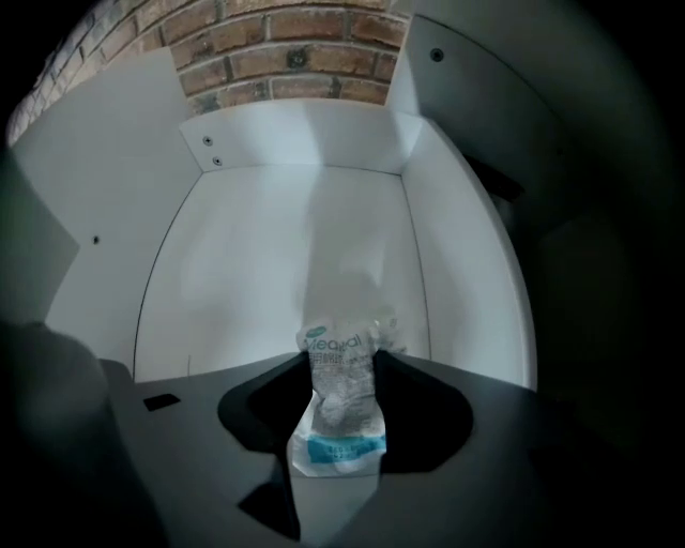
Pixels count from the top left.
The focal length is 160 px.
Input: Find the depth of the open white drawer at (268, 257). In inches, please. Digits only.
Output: 5.4
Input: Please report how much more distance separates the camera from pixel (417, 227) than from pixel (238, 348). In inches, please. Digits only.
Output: 1.8
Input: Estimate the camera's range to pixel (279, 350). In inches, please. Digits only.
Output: 4.5
